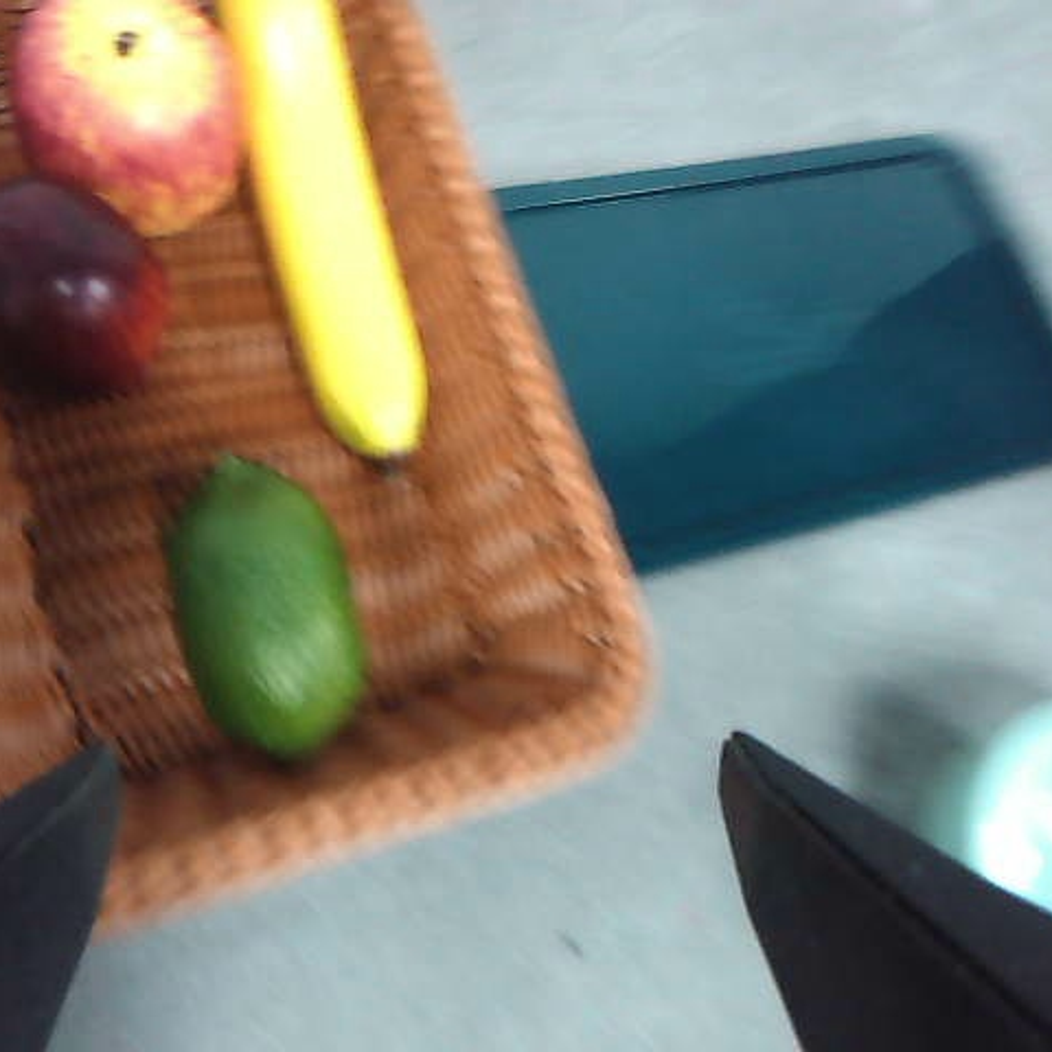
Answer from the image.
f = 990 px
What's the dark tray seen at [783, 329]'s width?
I'd put it at 16.1 cm.

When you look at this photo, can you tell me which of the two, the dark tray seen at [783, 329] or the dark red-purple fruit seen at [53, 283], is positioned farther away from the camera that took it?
The dark tray is the more distant one.

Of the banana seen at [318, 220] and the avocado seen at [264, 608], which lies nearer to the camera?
Should be the avocado.

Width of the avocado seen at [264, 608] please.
Looks like 5.0 cm.

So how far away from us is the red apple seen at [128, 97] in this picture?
Approximately 28.5 cm.

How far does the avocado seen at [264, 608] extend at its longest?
I'd say 8.7 cm.

